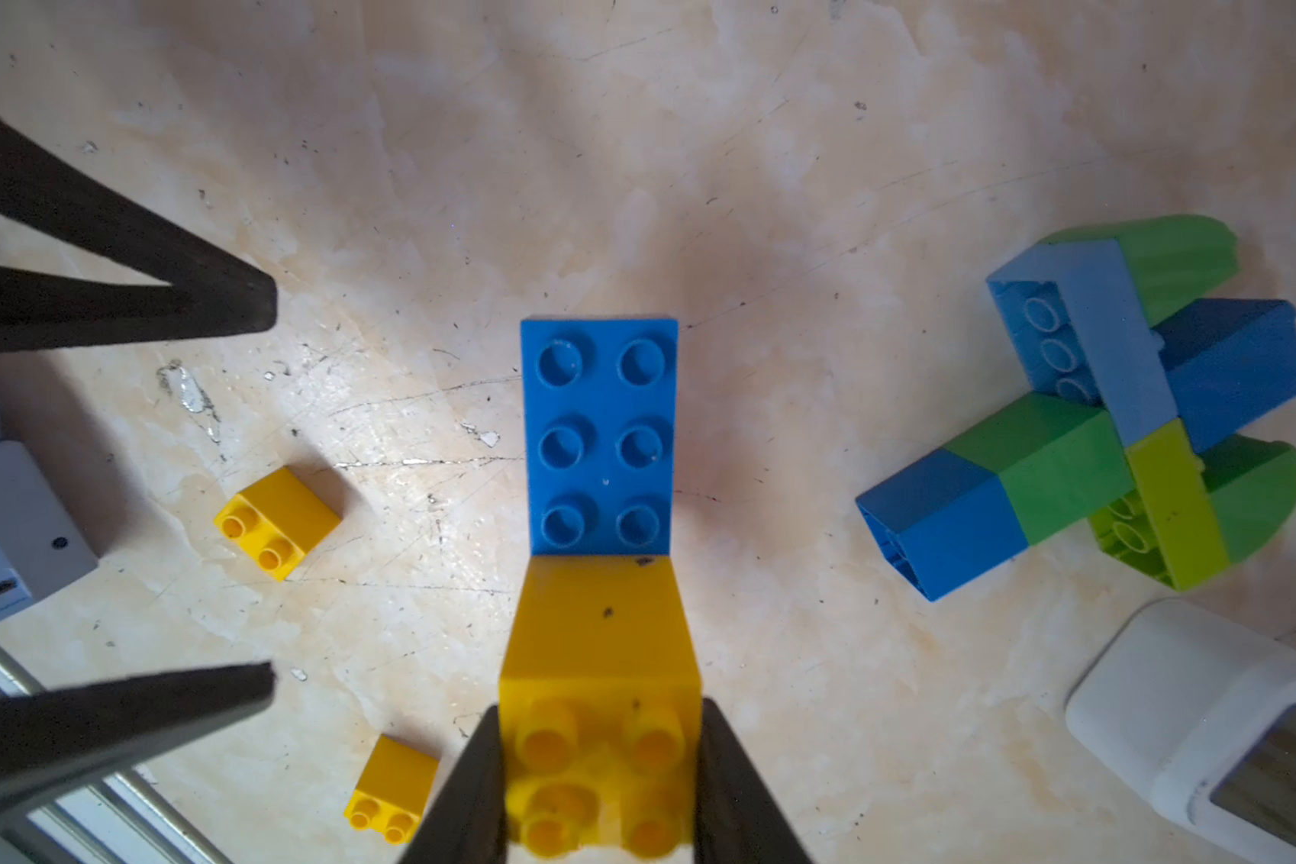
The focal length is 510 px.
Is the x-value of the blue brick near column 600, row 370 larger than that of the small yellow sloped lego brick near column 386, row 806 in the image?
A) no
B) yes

B) yes

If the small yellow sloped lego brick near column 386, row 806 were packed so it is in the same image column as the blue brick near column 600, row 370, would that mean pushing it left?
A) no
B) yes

A) no

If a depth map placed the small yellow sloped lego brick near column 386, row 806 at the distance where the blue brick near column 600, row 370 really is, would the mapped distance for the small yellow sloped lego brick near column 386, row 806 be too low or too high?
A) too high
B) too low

B) too low

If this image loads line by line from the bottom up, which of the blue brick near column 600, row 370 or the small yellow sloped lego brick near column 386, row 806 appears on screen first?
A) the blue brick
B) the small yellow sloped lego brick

B) the small yellow sloped lego brick

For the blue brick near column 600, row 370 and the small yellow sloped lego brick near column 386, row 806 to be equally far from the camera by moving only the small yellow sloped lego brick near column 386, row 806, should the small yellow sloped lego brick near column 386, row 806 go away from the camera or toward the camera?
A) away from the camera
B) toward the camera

B) toward the camera

